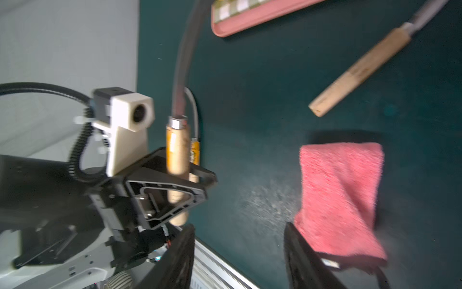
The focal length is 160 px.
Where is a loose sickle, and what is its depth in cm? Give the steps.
Location: (360, 72)
Edge pixels: (372, 47), (385, 62)
Size in pixels = √((385 - 372)² + (62 - 47)²) = 20 px
Physical size ≈ 2.5 cm
Distance = focal length · physical size / size in pixels = 160 · 2.5 / 20 = 20.0 cm
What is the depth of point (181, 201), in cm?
17.1
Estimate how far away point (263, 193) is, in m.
0.318
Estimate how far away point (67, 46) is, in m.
0.501
